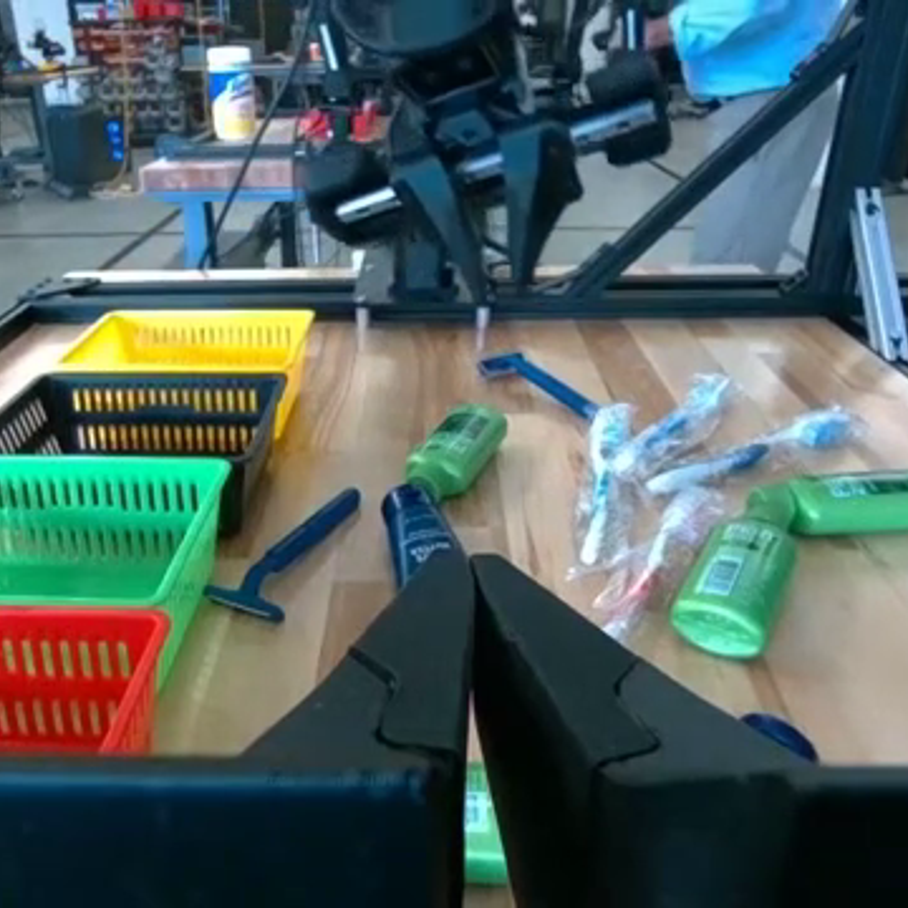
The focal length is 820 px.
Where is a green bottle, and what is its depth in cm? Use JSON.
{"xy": [455, 452], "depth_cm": 46.7}
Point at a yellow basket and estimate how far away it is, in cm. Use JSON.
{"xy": [187, 339], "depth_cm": 61.1}
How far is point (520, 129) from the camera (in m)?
0.398
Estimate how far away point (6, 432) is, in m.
0.460
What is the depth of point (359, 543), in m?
0.428
